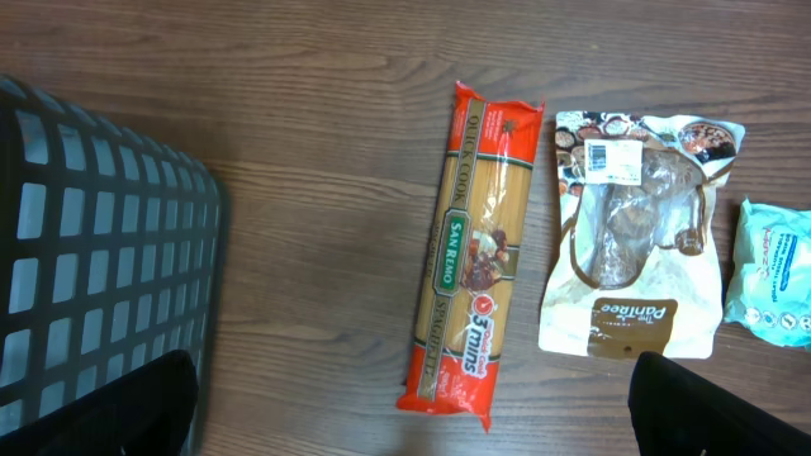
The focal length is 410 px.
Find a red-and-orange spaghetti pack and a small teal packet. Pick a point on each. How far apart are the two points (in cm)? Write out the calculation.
Red-and-orange spaghetti pack: at (474, 246), depth ≈ 36.8 cm
Small teal packet: at (769, 285), depth ≈ 35.5 cm
Offset across the image ≈ 25.9 cm
Depth offset = 36.8 − 35.5 = 1.3 cm
Total distance = √(offset across the image² + depth offset²) = √(25.9² + 1.3²) = 25.9 cm
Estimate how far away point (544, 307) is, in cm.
38.8
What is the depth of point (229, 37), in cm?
43.0
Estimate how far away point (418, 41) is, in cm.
41.0
